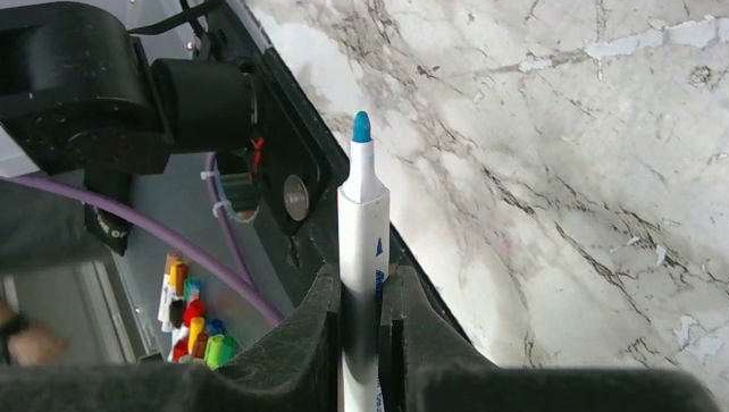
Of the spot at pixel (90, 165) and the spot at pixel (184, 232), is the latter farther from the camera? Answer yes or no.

Yes.

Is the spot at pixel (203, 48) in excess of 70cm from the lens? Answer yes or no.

No.

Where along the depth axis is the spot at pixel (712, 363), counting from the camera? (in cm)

15.0

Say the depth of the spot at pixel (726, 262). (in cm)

14.3

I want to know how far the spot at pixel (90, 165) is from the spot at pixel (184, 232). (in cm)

25.0

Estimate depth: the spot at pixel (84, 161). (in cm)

28.4

